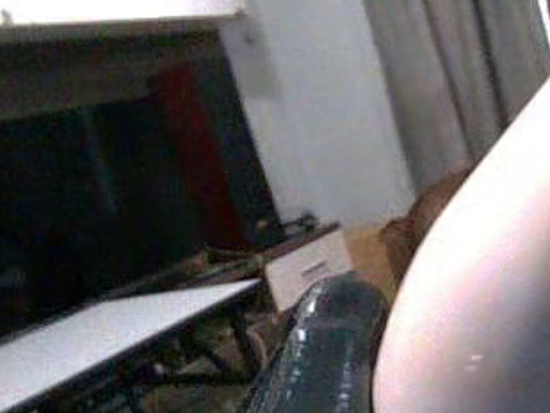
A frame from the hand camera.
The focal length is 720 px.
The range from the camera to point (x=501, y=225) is 6cm.
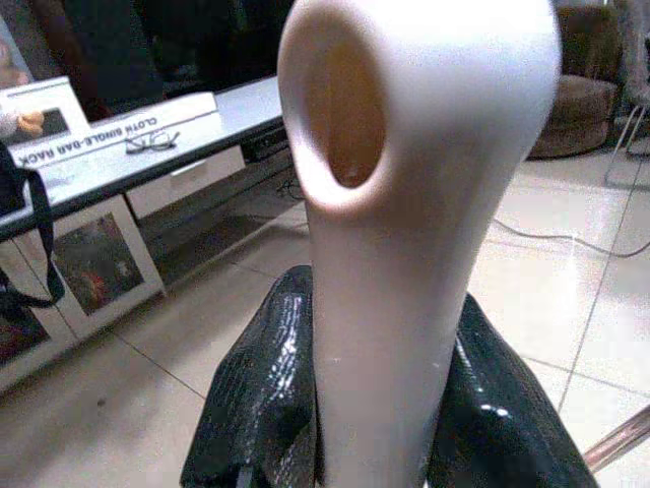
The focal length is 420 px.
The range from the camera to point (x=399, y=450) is 6cm.
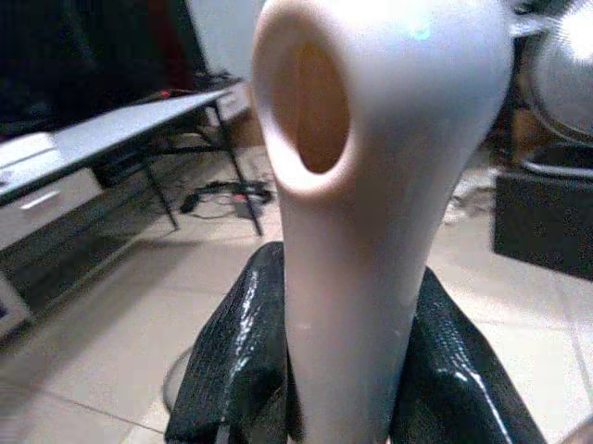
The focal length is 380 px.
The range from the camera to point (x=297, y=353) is 6cm.
